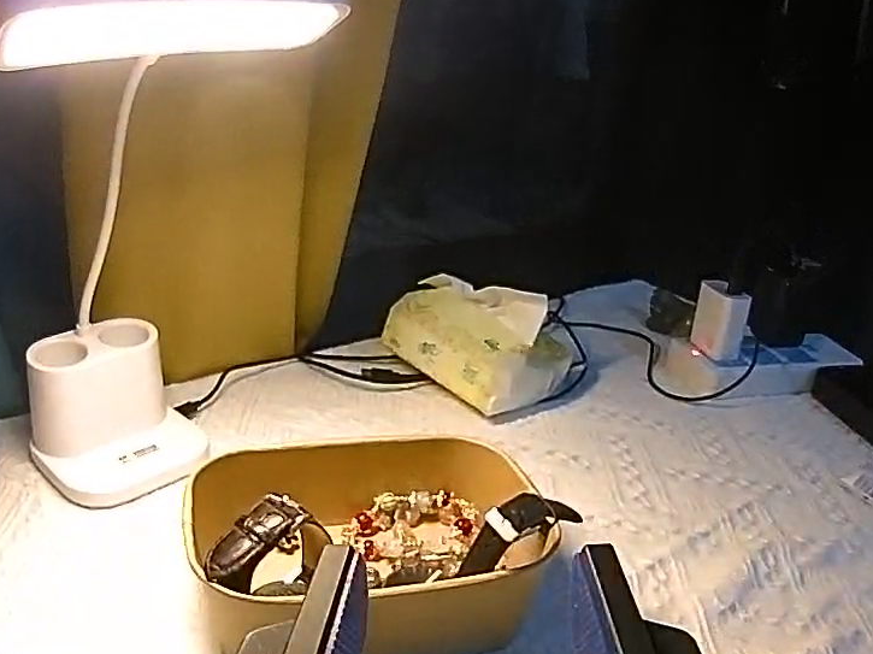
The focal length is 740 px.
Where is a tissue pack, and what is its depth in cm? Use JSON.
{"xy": [476, 353], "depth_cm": 51.6}
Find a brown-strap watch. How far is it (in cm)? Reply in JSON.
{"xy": [260, 536], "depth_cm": 28.2}
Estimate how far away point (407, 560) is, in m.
0.360
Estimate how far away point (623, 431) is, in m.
0.533
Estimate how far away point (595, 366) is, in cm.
63.1
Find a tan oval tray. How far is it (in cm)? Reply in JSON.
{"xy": [426, 628], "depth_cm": 30.1}
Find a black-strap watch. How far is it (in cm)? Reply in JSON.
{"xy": [518, 529], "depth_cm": 29.6}
